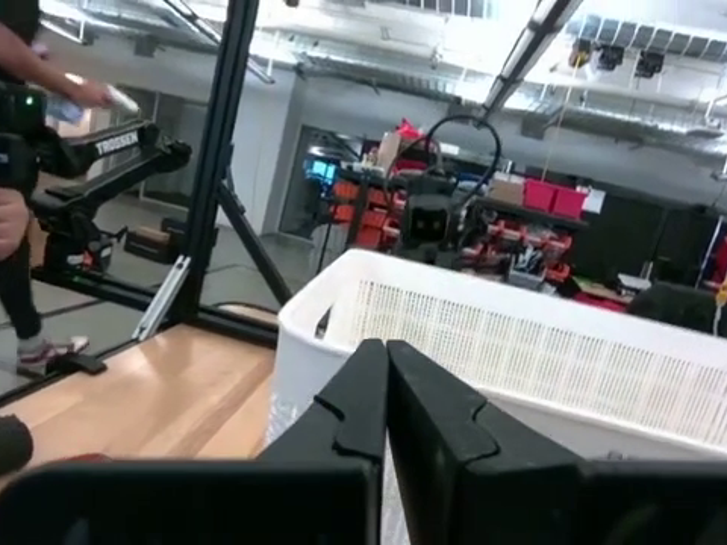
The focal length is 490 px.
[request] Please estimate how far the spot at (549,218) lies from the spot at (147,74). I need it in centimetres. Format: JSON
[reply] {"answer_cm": 397}
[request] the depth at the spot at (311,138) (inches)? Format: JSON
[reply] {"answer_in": 180}
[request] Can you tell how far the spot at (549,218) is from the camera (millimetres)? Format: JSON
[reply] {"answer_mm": 2076}
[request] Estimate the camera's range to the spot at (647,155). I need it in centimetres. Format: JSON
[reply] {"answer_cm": 393}
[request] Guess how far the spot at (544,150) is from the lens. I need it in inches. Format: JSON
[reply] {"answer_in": 159}
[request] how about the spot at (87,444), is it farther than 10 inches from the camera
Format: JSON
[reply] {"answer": true}
